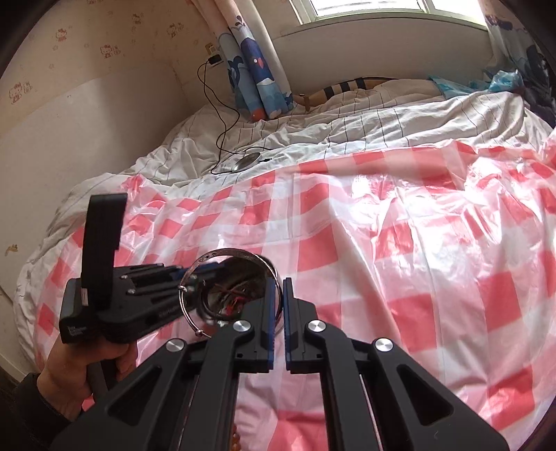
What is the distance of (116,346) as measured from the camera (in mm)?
108

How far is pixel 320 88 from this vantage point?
2.607ft

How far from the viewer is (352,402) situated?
0.140ft

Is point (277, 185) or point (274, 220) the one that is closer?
point (274, 220)

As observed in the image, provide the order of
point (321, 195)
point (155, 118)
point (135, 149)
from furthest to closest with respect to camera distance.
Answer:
1. point (155, 118)
2. point (135, 149)
3. point (321, 195)

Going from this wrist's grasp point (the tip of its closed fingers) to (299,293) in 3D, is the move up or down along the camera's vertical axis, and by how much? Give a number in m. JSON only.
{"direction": "down", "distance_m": 0.033}

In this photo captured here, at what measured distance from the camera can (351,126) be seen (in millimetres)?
546

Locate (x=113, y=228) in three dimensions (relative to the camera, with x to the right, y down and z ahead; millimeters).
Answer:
(-105, -3, 106)

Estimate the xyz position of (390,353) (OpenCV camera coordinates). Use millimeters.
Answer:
(40, 43, 60)

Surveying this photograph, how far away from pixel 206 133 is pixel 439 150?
78.0 centimetres

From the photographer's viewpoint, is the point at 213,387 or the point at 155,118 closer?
the point at 213,387

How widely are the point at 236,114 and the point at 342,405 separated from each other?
0.959 m

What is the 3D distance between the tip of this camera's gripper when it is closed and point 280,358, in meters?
0.100

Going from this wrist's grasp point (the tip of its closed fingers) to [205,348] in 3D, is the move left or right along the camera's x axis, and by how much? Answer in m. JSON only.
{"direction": "left", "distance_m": 0.028}

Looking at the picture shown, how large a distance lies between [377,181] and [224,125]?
68.7 cm

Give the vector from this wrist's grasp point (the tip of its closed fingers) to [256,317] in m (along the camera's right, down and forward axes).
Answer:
(-0.011, 0.002, -0.039)

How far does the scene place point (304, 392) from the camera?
147mm

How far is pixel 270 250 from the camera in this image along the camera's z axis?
311mm

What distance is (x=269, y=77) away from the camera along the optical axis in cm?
70.1

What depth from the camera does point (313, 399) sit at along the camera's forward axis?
0.138 m

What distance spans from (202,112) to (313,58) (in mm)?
557

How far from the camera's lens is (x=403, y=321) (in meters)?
0.159

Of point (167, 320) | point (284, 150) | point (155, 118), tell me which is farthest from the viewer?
point (155, 118)

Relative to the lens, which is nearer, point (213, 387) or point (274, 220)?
point (213, 387)

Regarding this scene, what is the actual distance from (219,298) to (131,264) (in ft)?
0.955

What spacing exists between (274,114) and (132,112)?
0.676 meters

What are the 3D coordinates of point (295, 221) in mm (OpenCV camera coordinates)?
(26, -18, 334)
